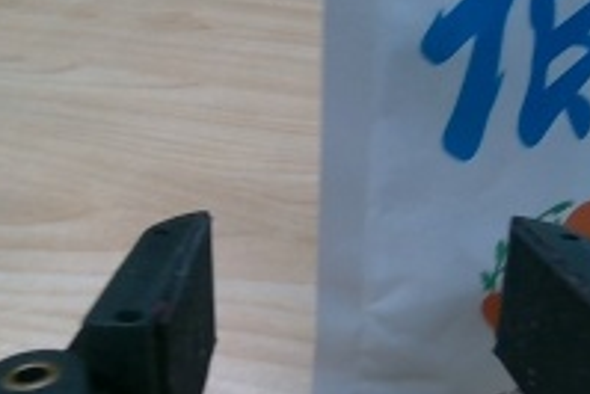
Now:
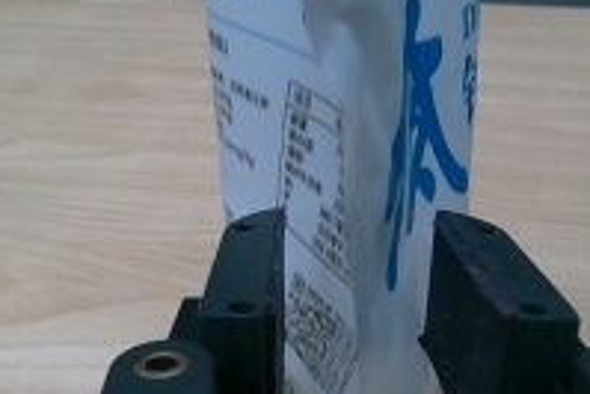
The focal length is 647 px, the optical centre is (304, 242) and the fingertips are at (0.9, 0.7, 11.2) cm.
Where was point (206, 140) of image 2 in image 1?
[281, 80]
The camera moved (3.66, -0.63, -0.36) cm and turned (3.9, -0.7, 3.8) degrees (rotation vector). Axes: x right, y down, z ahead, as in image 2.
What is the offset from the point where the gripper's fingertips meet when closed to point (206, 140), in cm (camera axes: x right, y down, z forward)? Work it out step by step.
Same point in image 1: (281, 80)
Lens distortion: small
With the camera's turn undone = (281, 80) rotated by (-3.9, 0.7, -3.8) degrees = (280, 128)
Parallax in x = 280 - 206 = 74 px
Pixels from centre = 280 - 304 = -24 px
Depth = (focal length * move right - pixels from centre * move ahead) / parallax = (647 * 3.66 - (-24) * (-0.36)) / 74 = (2368.02 - 8.64) / 74 = 2359.38 / 74 = 31.9 cm
Right of the camera = (x - centre x) * depth / focal length = (206 - 304) * 31.9 / 647 = -4.8 cm
Down from the camera = (y - centre y) * depth / focal length = (140 - 242) * 31.9 / 647 = -5.0 cm
From the fingertips = (right, down, depth) - fingertips = (-4.8, -5.0, 31.9) - (0.9, 0.7, 11.2) = (-5.7, -5.7, 20.7) cm
Between the fingers? no
